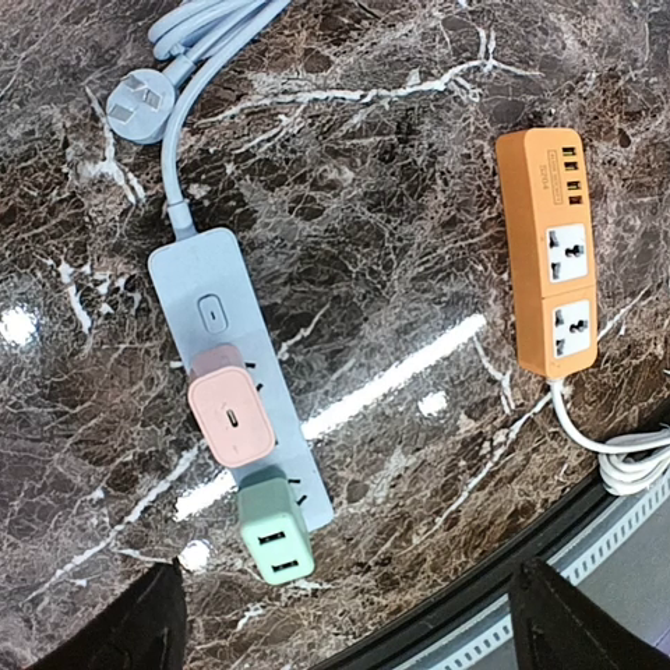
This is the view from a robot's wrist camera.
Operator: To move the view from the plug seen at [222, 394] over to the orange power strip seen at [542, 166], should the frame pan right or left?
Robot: right
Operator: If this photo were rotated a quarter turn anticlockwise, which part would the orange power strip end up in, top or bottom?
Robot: top
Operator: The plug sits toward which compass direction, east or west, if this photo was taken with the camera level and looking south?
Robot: east
